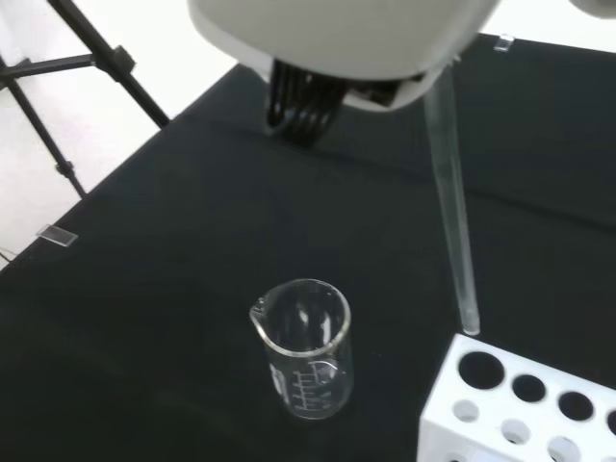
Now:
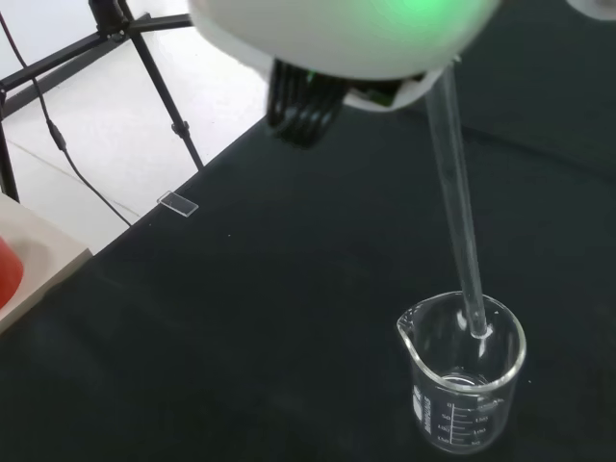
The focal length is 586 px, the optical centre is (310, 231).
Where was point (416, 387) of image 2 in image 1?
[271, 364]
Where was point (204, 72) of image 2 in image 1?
[89, 113]
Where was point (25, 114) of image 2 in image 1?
out of view
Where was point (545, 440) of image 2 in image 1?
[384, 398]
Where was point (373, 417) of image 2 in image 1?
[244, 400]
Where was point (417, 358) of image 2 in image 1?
[264, 336]
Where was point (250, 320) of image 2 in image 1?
[131, 332]
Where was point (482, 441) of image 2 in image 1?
[332, 404]
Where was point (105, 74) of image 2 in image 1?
out of view
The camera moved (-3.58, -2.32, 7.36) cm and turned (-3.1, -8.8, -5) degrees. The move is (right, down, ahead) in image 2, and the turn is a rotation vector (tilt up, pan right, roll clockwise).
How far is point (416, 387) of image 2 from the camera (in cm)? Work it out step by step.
Same point in image 1: (271, 364)
Lens distortion: small
Without the rotation = (271, 364) rotated by (3.1, 8.8, 5) degrees = (351, 331)
Disparity in x = 351 - 416 = -65 px
Pixels from centre = 351 - 310 = 41 px
Depth = (focal length * move right - pixels from centre * move ahead) / disparity = (586 * (-3.58) - 41 * 7.36) / (-65) = (-2097.88 - 301.76) / (-65) = -2399.64 / (-65) = 36.9 cm
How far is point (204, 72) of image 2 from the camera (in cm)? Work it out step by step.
Same point in image 1: (89, 113)
Lens distortion: small
Without the rotation = (89, 113) rotated by (3.1, 8.8, 5) degrees = (197, 71)
Disparity in x = 197 - 204 = -7 px, too small to triangulate
Depth by eye: about 218.0 cm
